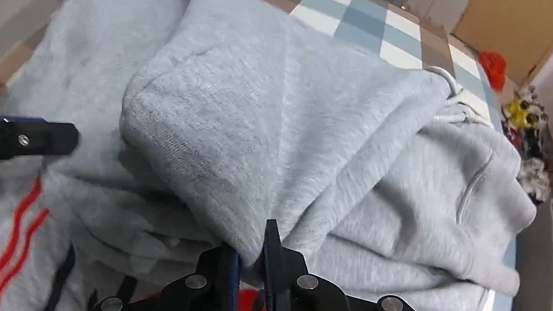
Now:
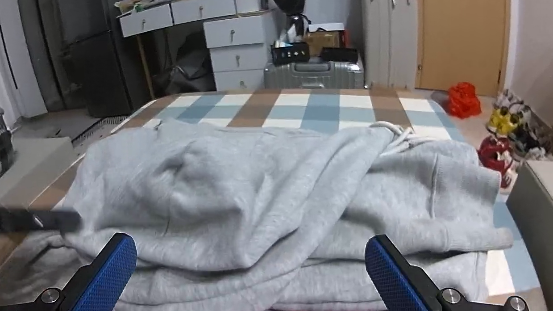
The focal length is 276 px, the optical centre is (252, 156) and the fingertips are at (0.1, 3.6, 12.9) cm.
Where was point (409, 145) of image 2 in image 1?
[464, 119]
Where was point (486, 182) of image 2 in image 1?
[522, 211]
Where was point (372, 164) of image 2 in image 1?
[423, 126]
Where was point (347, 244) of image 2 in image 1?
[367, 227]
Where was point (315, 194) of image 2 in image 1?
[357, 148]
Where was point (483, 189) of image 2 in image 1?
[515, 216]
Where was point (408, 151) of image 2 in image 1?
[463, 127]
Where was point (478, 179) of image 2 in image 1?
[517, 204]
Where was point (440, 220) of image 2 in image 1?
[467, 232]
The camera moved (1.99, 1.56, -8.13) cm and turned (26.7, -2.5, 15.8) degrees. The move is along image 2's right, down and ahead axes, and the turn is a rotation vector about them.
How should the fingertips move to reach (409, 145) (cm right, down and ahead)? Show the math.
Same point in image 1: (464, 119)
Lens distortion: too large to triangulate
Depth by eye ≈ 29.8 cm
Right of the camera ≈ 19.2 cm
Down from the camera ≈ -1.2 cm
Offset = (right, down, depth) - fingertips = (19.2, -1.2, 29.8) - (0.1, 3.6, 12.9) = (19.1, -4.8, 16.9) cm
If I closed now, would that point be between the fingertips? no
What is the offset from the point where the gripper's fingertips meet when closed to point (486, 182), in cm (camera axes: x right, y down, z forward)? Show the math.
Same point in image 1: (522, 211)
Lens distortion: too large to triangulate
Depth by eye ≈ 21.0 cm
Right of the camera ≈ 24.5 cm
Down from the camera ≈ 2.7 cm
Offset = (right, down, depth) - fingertips = (24.5, 2.7, 21.0) - (0.1, 3.6, 12.9) = (24.4, -0.9, 8.1) cm
If I closed now, would that point be between the fingertips? no
